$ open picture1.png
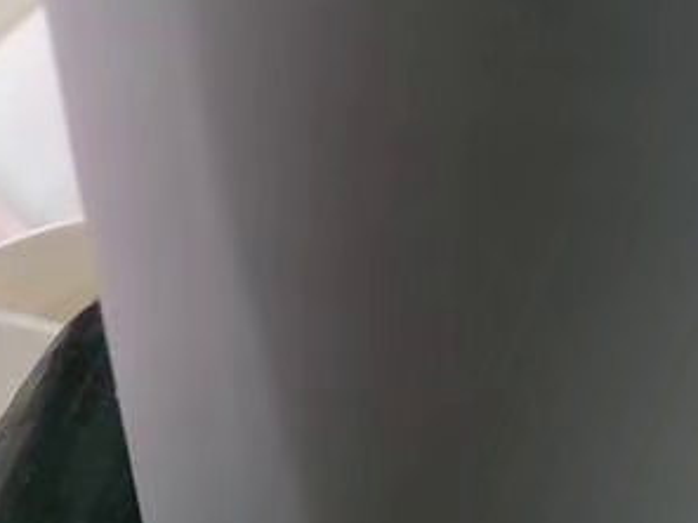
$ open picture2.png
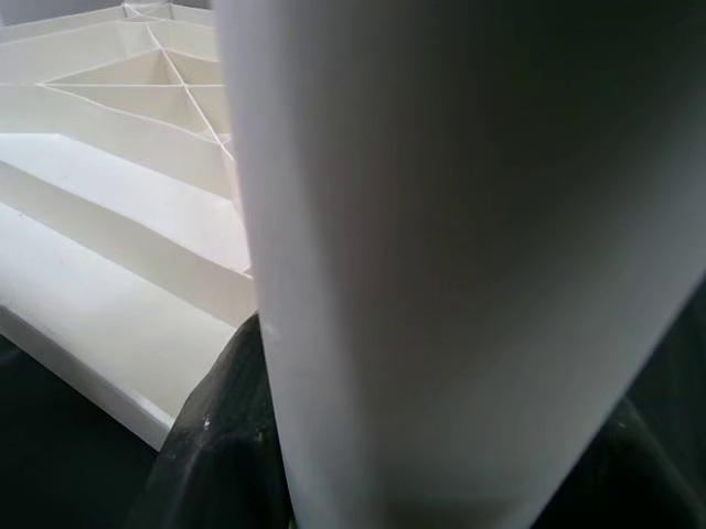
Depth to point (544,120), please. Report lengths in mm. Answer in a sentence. I'd say 48 mm.
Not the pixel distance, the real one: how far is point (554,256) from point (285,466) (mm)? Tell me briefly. Roughly 47 mm.
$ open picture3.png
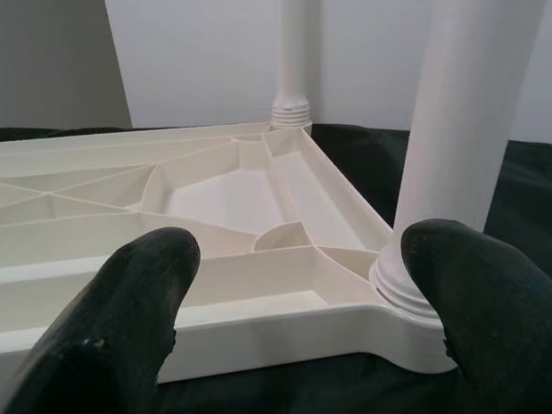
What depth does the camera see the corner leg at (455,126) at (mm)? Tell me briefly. Depth: 135 mm.
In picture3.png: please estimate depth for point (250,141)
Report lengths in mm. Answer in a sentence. The depth is 398 mm.
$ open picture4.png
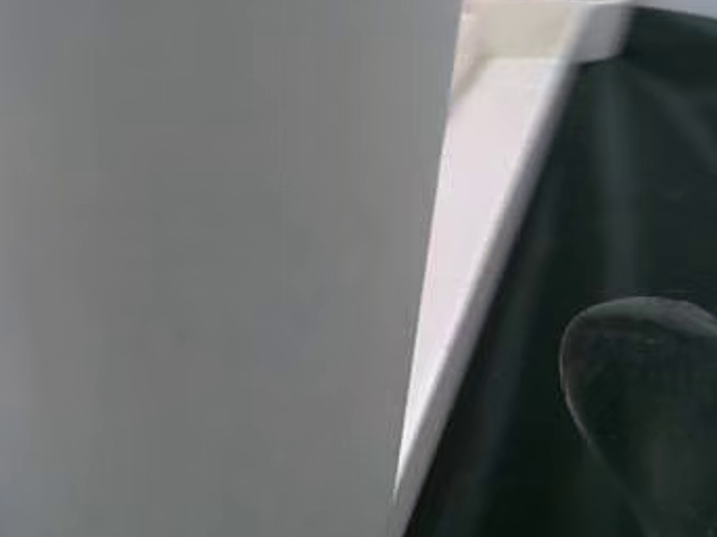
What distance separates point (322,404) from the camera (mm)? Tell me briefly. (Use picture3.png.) 160 mm from the camera.
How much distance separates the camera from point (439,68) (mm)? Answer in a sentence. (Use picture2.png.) Its depth is about 48 mm.
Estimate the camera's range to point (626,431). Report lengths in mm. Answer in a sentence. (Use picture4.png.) Its depth is about 91 mm.
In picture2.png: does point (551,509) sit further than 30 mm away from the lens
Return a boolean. True
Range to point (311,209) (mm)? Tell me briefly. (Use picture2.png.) Depth: 61 mm.
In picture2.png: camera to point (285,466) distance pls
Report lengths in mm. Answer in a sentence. Point (285,466) sits about 64 mm away.
